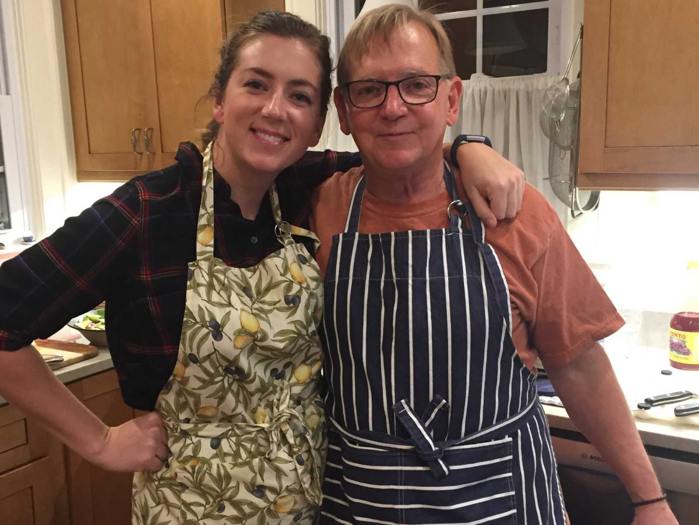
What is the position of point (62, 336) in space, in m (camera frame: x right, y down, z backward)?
(-0.99, 0.26, -2.12)

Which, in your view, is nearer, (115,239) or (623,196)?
(115,239)

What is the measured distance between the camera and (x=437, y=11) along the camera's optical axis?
2254 millimetres

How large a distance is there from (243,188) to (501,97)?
1318 millimetres

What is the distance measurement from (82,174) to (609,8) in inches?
86.4

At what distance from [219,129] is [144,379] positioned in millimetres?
464

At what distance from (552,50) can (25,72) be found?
218cm

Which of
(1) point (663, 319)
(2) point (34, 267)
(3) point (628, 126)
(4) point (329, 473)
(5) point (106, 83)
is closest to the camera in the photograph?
(2) point (34, 267)

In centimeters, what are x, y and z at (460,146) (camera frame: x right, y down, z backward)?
(21, -22, -117)

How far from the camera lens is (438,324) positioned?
3.23 ft

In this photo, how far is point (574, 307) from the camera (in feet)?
3.43

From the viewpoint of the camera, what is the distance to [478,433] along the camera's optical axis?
976 millimetres

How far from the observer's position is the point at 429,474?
954 millimetres

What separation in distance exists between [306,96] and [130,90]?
164 cm

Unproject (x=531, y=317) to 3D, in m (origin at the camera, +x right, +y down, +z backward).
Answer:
(0.31, 0.09, -1.04)

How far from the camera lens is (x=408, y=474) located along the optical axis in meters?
0.96

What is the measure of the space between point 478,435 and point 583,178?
0.91 meters

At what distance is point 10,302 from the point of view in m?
0.90

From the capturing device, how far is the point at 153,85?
235 centimetres

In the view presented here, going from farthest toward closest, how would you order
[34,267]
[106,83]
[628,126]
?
[106,83], [628,126], [34,267]

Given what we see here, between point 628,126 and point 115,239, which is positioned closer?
point 115,239

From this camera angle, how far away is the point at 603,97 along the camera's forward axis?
154 cm

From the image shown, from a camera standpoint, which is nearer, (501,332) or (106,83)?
(501,332)
